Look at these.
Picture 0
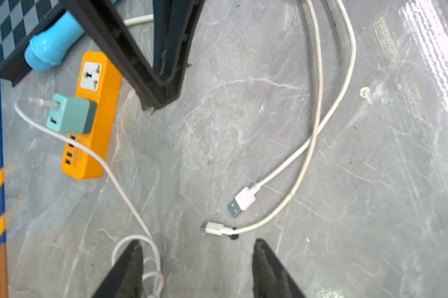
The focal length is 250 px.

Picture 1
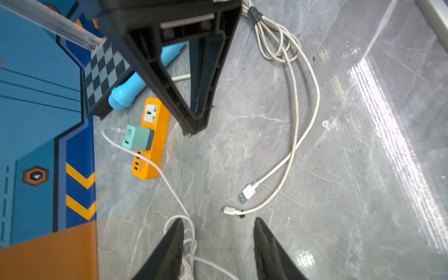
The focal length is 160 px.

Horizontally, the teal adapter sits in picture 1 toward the left.
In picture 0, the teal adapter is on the left.
